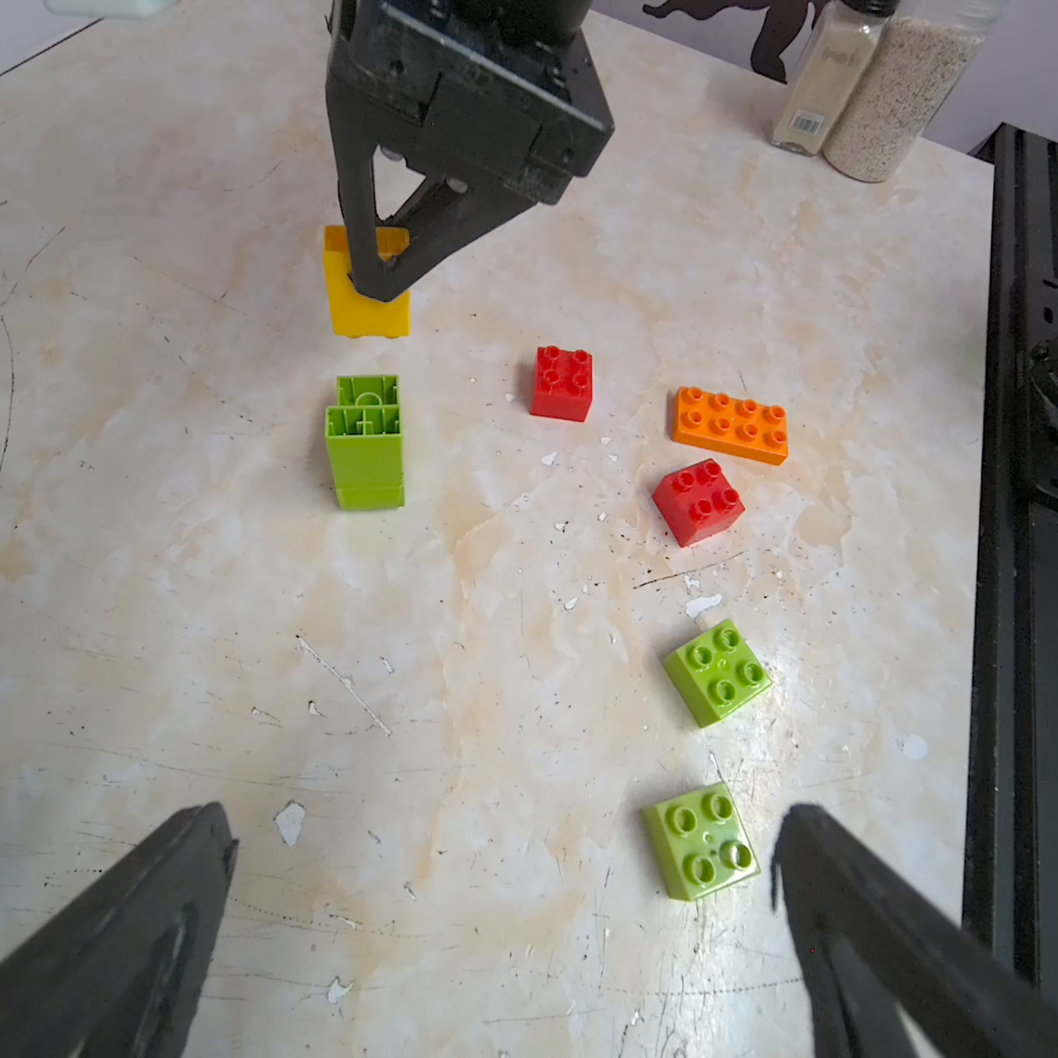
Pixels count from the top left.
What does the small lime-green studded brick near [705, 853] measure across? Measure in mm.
roughly 35 mm
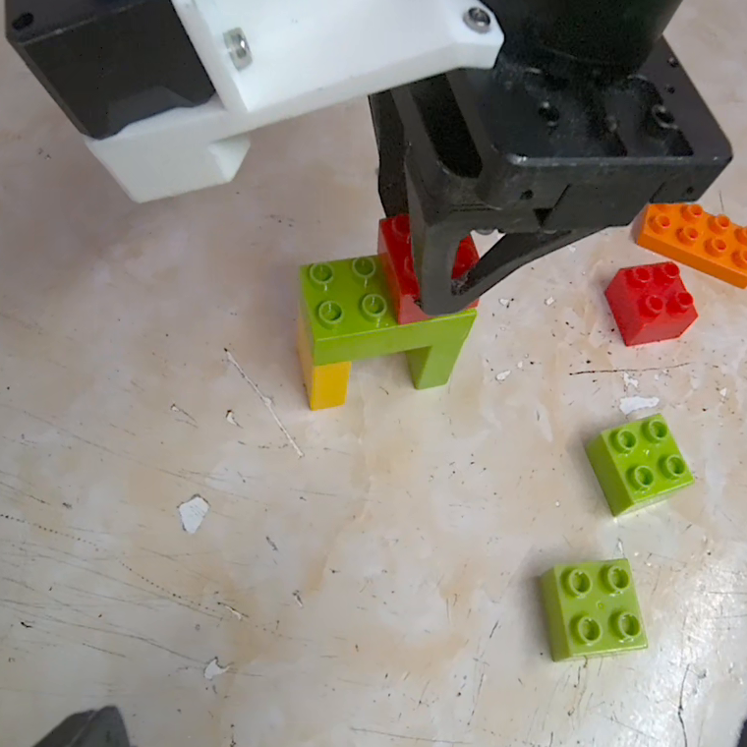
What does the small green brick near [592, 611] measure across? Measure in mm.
roughly 35 mm
